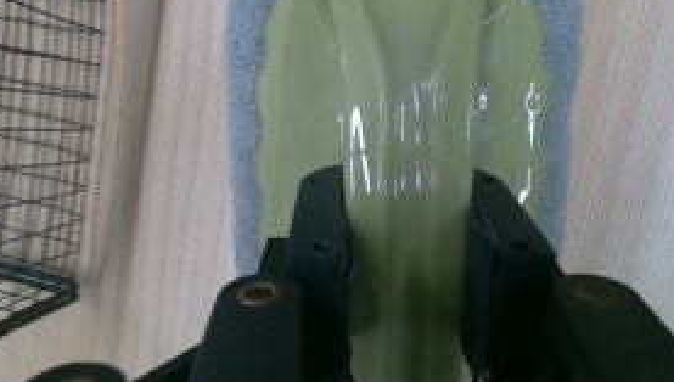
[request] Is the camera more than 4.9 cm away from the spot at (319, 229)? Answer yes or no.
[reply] yes
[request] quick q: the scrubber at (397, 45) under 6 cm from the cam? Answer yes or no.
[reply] no
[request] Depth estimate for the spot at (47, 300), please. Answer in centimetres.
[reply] about 21.4 cm
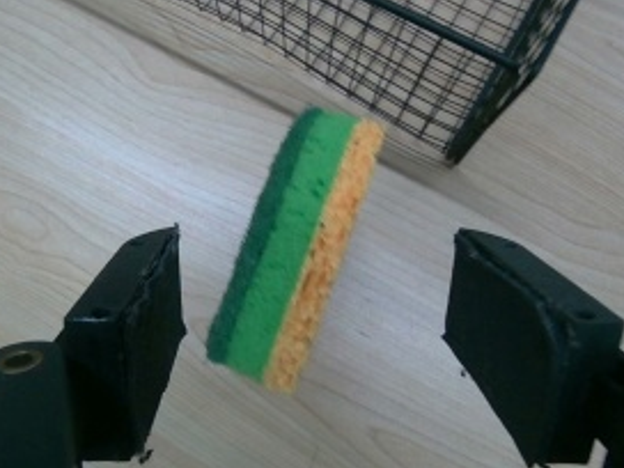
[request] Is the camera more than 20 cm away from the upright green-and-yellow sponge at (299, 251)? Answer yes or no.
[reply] no
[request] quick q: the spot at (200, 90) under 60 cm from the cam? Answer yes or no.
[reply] yes
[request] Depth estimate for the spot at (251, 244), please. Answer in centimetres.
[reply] about 12.9 cm
